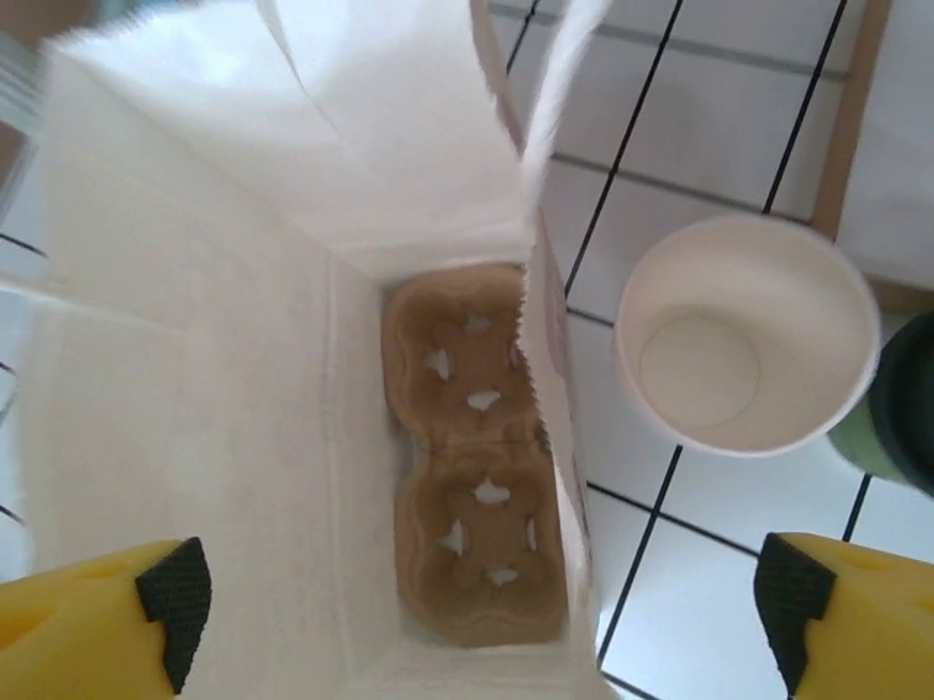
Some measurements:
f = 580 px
Camera's view: is rightward or leftward the way to push the brown cardboard cup carrier at [475, 483] so it ends up touching the unlidded cup at [737, 336]? Answer: rightward
If the photo is rotated 180 degrees, on which side of the brown cardboard cup carrier at [475, 483] does the unlidded cup at [737, 336] appear, left or right? Answer: left
